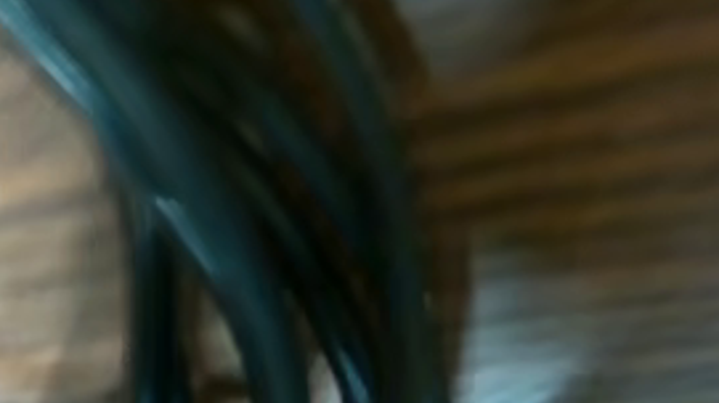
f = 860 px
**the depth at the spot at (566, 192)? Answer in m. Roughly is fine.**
0.08

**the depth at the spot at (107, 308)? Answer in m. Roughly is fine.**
0.10

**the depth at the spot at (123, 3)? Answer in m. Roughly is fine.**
0.07

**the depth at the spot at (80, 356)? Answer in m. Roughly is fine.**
0.10

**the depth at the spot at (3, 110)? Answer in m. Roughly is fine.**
0.09

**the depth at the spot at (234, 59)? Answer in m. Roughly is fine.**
0.07

